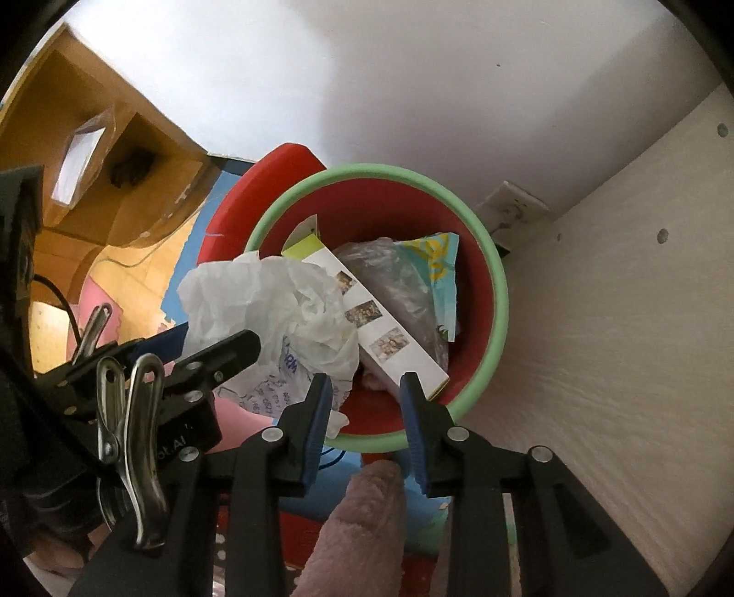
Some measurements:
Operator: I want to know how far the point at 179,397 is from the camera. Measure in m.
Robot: 0.083 meters
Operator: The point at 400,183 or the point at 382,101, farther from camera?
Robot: the point at 382,101
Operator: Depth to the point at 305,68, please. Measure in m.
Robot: 0.254 meters
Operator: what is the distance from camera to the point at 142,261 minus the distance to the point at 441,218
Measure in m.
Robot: 0.575 meters
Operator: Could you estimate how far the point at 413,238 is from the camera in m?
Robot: 0.302 meters
